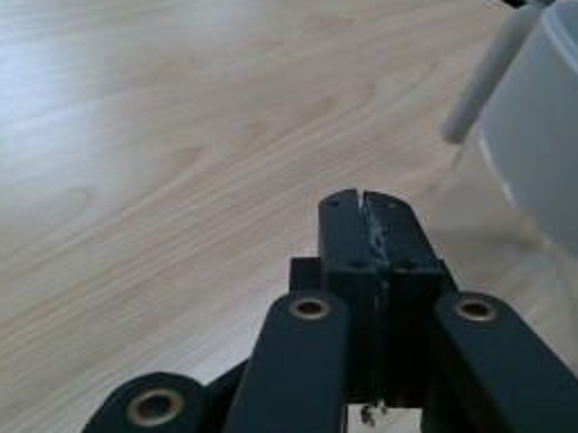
Which is the closer of the two, the point at 64,264 or the point at 174,402?
The point at 174,402

At what distance from the camera does the point at 326,1 appear?
35 centimeters

Between the point at 452,71 and the point at 89,219, what's closest to the camera?
The point at 89,219

For this photo, is the point at 89,332 or the point at 265,343 closer to the camera?
The point at 265,343

